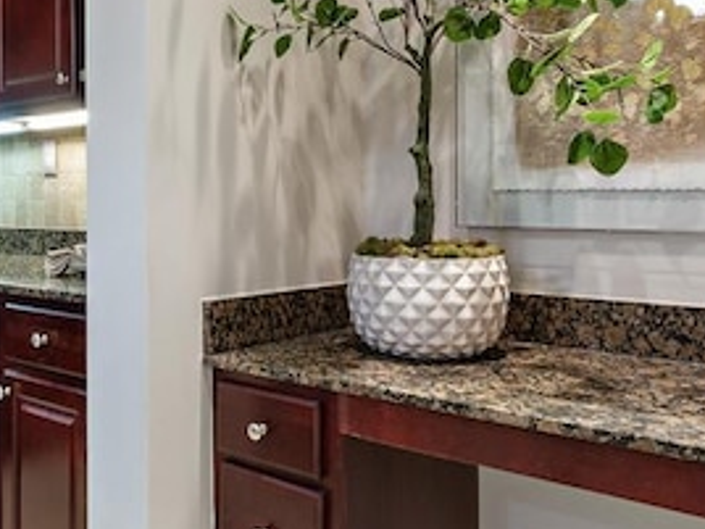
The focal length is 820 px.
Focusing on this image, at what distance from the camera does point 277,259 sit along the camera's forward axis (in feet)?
5.64

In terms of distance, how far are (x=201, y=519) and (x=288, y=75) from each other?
36.1 inches

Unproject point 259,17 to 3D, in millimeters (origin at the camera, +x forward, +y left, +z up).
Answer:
(1639, 194, 505)

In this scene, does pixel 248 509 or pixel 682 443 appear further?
pixel 248 509

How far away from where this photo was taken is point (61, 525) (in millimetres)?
1819

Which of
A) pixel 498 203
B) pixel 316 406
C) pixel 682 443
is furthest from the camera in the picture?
pixel 498 203

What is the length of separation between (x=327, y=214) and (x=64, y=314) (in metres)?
0.63

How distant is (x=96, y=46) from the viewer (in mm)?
1530

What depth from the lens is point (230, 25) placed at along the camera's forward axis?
1580 mm

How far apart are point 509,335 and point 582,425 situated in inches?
24.1

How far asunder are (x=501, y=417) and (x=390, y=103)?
90 cm

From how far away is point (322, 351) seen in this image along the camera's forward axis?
1.60 m

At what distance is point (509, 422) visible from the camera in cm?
122

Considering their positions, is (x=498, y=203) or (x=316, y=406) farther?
(x=498, y=203)

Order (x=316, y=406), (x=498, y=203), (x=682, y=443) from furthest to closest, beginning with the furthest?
(x=498, y=203) → (x=316, y=406) → (x=682, y=443)

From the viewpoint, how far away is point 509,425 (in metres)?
1.23

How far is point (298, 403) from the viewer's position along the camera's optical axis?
4.79 ft

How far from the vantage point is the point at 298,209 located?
5.79 feet

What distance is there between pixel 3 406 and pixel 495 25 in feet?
4.69

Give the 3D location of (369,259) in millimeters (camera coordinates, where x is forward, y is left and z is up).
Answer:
(1538, -24, 12)

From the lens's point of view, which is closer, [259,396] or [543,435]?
[543,435]

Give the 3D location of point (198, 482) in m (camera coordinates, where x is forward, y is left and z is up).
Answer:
(1.59, 0.31, -0.42)

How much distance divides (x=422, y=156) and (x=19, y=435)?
1159 mm
